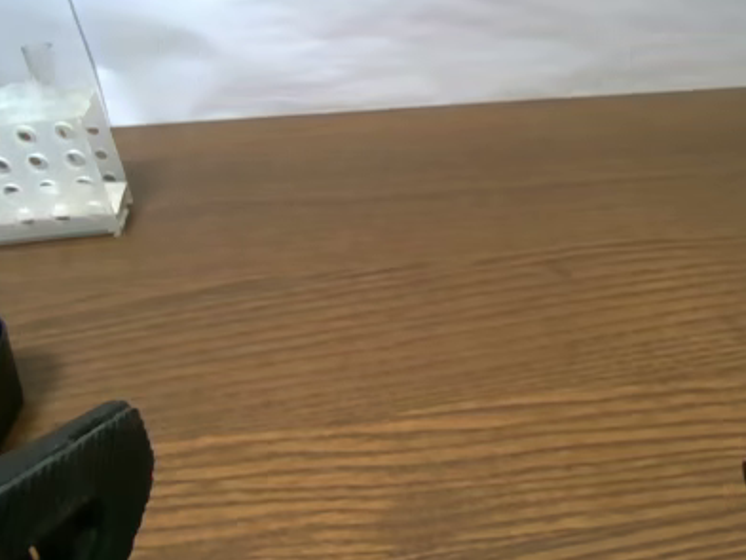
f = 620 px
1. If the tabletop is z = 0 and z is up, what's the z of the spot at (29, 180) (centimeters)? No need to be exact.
about 4 cm
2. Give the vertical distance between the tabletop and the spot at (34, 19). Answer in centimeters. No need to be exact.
about 10 cm
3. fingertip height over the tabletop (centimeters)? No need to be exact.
about 16 cm
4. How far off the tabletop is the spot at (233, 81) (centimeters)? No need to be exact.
about 3 cm
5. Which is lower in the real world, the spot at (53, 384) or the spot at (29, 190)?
the spot at (53, 384)
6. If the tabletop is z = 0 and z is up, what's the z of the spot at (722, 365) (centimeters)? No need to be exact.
about 0 cm
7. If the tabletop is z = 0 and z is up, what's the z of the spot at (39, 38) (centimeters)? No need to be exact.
about 8 cm
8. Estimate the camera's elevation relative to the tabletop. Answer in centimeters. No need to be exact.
about 24 cm
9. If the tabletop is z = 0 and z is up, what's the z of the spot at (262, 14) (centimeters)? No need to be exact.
about 9 cm
